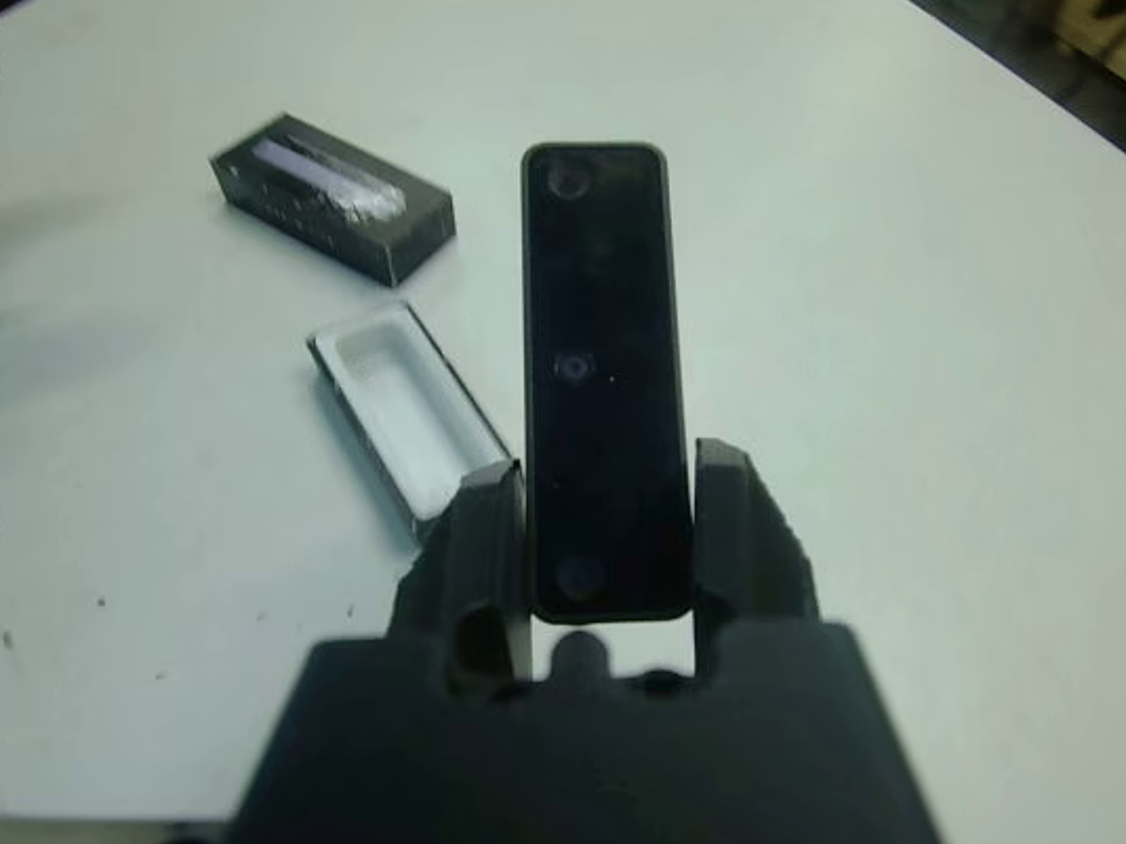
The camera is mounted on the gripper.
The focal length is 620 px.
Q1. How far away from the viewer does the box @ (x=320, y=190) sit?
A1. approximately 317 mm

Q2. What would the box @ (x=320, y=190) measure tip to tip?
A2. approximately 118 mm

